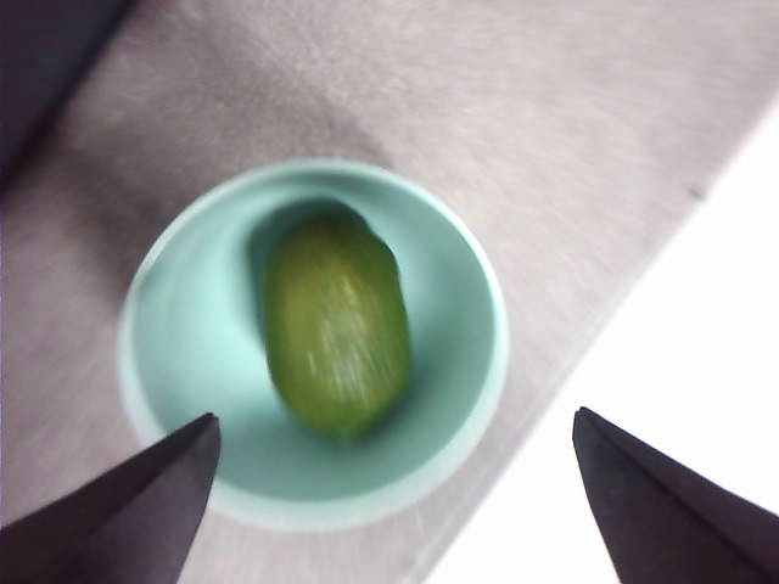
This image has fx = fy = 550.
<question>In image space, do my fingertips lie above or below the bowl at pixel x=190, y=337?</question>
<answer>below</answer>
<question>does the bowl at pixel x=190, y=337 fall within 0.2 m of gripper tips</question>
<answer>yes</answer>
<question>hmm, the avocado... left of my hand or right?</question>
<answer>left</answer>
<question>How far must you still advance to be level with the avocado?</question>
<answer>0.060 m</answer>
